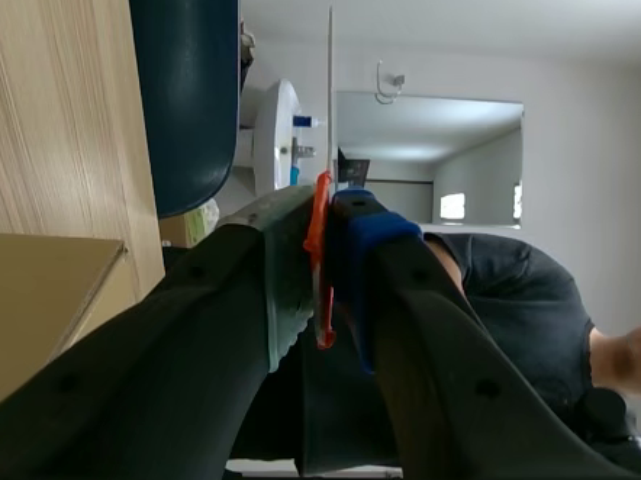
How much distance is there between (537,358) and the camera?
1051 mm

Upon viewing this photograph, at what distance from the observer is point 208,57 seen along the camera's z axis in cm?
56.6

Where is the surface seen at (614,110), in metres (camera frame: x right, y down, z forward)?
(1.448, -0.633, 2.628)

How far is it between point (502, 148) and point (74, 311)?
288.6 cm

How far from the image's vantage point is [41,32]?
1.124 ft

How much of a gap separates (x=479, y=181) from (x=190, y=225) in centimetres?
166.6

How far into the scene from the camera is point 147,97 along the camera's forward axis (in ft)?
1.77

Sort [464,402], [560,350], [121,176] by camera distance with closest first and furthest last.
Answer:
[464,402] → [121,176] → [560,350]

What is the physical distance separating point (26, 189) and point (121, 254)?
0.17 metres

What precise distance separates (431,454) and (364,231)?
43 millimetres

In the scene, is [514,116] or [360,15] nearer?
[360,15]

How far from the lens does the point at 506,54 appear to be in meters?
2.61

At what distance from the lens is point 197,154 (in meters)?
0.61

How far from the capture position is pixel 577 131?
2.64 metres

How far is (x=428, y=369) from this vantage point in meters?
0.07

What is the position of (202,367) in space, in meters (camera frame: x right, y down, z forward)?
(-0.016, 0.018, 0.083)

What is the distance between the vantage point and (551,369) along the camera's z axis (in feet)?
3.45

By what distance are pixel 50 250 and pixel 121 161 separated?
11.81 inches

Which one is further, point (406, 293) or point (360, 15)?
point (360, 15)

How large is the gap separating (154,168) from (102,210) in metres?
0.14

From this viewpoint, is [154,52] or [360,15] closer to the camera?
[154,52]

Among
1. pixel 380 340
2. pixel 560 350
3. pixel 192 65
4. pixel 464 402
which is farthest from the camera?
pixel 560 350

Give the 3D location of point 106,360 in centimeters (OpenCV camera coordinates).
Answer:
(-2.5, 1.4, 7.1)
